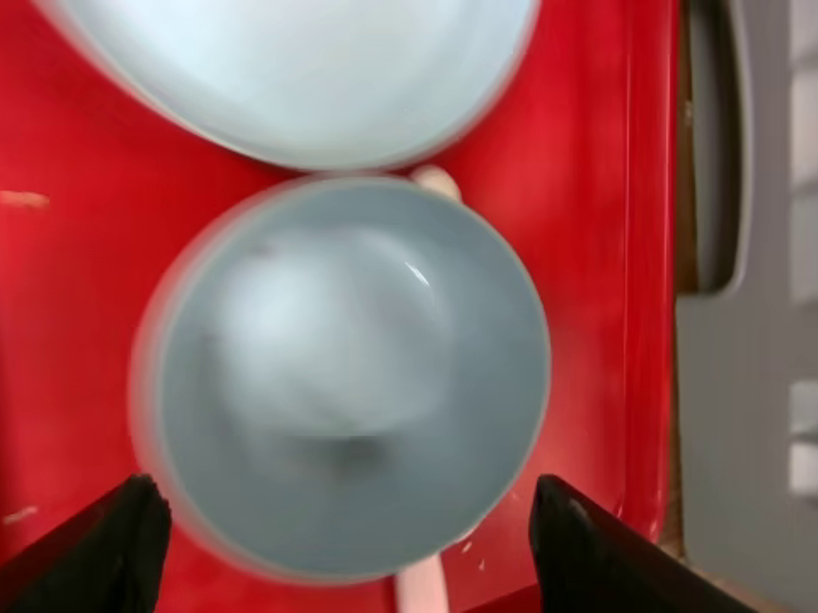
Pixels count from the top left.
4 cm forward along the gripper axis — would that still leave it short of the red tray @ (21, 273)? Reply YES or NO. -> YES.
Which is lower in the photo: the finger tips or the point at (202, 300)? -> The finger tips.
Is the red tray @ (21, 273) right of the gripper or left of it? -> Left.
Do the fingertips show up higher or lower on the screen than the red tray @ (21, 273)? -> Lower.
